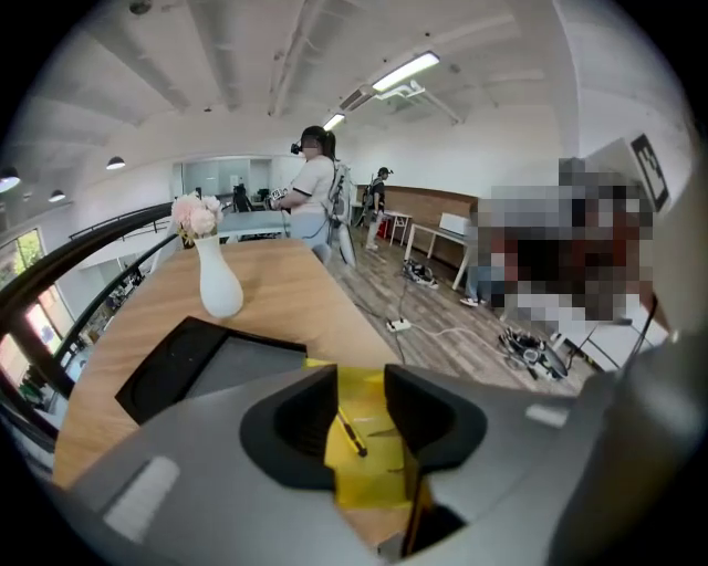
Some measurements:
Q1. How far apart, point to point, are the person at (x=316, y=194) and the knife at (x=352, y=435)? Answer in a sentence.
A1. In the real scene, the person at (x=316, y=194) and the knife at (x=352, y=435) are separated by 4.0 feet, point to point.

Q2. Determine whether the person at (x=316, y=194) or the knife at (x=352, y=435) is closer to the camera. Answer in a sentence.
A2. Depth-wise, of the person at (x=316, y=194) and the knife at (x=352, y=435), the nearer is the knife.

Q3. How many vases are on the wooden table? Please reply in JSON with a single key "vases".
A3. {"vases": 1}

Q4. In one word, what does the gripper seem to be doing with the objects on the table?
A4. Grasping

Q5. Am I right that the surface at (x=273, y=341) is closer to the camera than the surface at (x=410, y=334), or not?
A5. yes

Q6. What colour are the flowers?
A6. Pale pink

